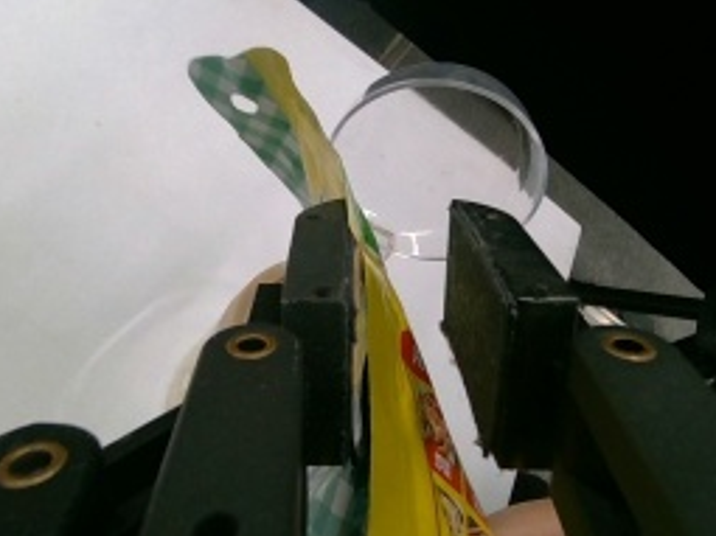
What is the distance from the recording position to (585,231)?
1.567 m

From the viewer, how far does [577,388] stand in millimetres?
74

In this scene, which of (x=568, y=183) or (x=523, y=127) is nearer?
(x=523, y=127)

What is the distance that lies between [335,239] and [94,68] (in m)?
0.308

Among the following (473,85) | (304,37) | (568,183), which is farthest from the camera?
(568,183)

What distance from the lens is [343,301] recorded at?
0.080 metres

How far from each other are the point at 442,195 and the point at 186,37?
237 mm

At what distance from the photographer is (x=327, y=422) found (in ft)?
0.271

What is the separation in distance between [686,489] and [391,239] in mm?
196

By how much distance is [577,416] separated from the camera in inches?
3.03

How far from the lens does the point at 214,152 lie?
1.174ft

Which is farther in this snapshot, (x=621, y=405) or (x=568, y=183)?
(x=568, y=183)

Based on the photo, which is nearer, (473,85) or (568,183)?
(473,85)

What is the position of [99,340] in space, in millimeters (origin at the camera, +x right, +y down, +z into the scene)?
(-121, 34, 283)

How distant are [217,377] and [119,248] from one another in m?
0.261

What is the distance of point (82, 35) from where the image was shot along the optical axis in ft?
1.141

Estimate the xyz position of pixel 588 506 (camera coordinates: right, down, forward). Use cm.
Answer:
(2.7, 2.8, 7.2)

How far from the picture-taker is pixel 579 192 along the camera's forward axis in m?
1.480

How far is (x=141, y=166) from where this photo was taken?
33.1 cm

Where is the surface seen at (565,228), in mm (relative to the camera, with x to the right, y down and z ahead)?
(164, -31, 484)

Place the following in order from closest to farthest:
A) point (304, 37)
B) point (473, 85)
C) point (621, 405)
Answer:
point (621, 405)
point (473, 85)
point (304, 37)

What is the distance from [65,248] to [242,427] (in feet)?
0.877

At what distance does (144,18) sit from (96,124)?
93 mm
